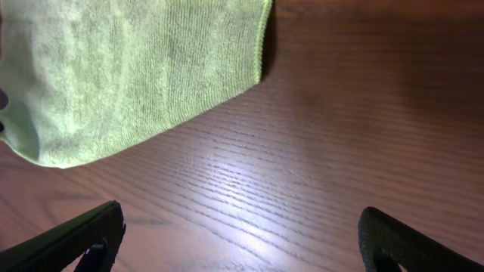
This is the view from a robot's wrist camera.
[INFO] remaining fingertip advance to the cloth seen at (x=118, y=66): 146mm.
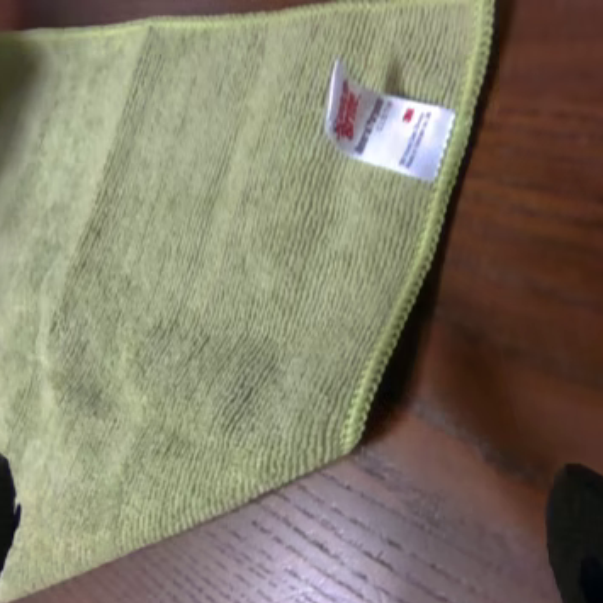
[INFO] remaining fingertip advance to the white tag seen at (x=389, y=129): 92mm.
